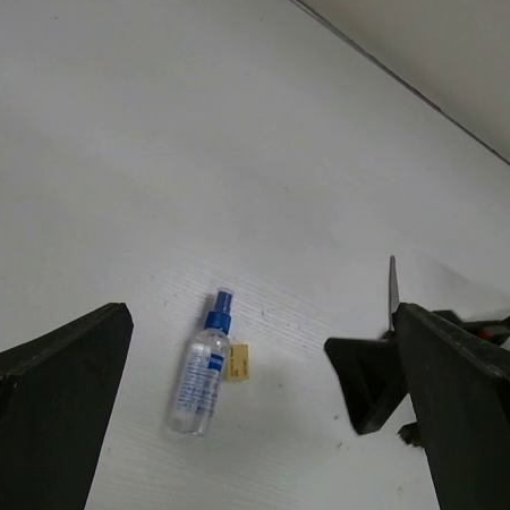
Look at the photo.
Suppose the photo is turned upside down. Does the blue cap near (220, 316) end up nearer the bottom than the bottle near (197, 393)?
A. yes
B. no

A.

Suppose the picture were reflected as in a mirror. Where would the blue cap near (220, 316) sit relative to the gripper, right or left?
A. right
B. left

A.

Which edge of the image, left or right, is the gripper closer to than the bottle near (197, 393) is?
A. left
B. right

B.

